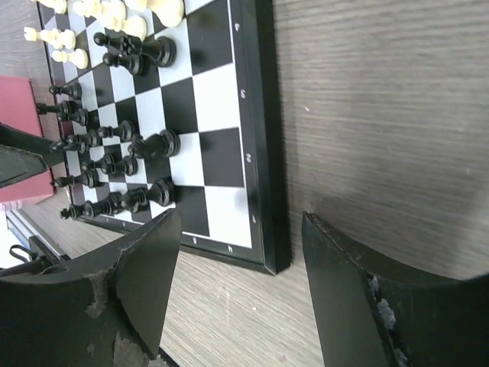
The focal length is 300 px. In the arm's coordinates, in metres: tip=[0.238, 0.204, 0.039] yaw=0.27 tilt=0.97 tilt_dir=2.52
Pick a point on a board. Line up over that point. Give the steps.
Board: at (216, 97)
Where the gripper would land: (251, 215)
Gap right in the image ≈ -0.023 m
Gap up in the image ≈ 0.060 m
Image right, in the arm's axes = (cos(yaw), sin(yaw)) = (cos(0.27), sin(0.27)) = (0.964, 0.267)
Image up, in the arm's axes = (-sin(yaw), cos(yaw)) = (-0.267, 0.964)
Move = gap right × image right + gap up × image up = -0.023 × (0.964, 0.267) + 0.060 × (-0.267, 0.964) = (-0.038, 0.052) m
New position = tip + move = (0.238, 0.204) + (-0.038, 0.052) = (0.200, 0.256) m
Length of the move = √((-0.038)² + 0.052²) = 0.064 m
Lined up to begin with (within 0.02 m)? 0.064 ≥ 0.02, so no
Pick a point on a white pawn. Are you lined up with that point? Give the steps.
White pawn: at (79, 57)
Where the gripper would land: (251, 215)
Gap right in the image ≈ -0.178 m
Gap up in the image ≈ 0.102 m
Image right, in the arm's axes = (cos(yaw), sin(yaw)) = (cos(0.27), sin(0.27)) = (0.964, 0.267)
Image up, in the arm's axes = (-sin(yaw), cos(yaw)) = (-0.267, 0.964)
Move = gap right × image right + gap up × image up = -0.178 × (0.964, 0.267) + 0.102 × (-0.267, 0.964) = (-0.199, 0.051) m
New position = tip + move = (0.238, 0.204) + (-0.199, 0.051) = (0.039, 0.255) m
Length of the move = √((-0.199)² + 0.051²) = 0.205 m
Lined up (within 0.02 m)? 0.205 ≥ 0.02, so no
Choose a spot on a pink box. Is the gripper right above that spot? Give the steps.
Pink box: at (17, 102)
Where the gripper would land: (251, 215)
Gap right in the image ≈ -0.400 m
Gap up in the image ≈ 0.077 m
Image right, in the arm's axes = (cos(yaw), sin(yaw)) = (cos(0.27), sin(0.27)) = (0.964, 0.267)
Image up, in the arm's axes = (-sin(yaw), cos(yaw)) = (-0.267, 0.964)
Move = gap right × image right + gap up × image up = -0.400 × (0.964, 0.267) + 0.077 × (-0.267, 0.964) = (-0.406, -0.033) m
New position = tip + move = (0.238, 0.204) + (-0.406, -0.033) = (-0.168, 0.171) m
Length of the move = √((-0.406)² + (-0.033)²) = 0.407 m
Lined up (within 0.02 m)? 0.407 ≥ 0.02, so no
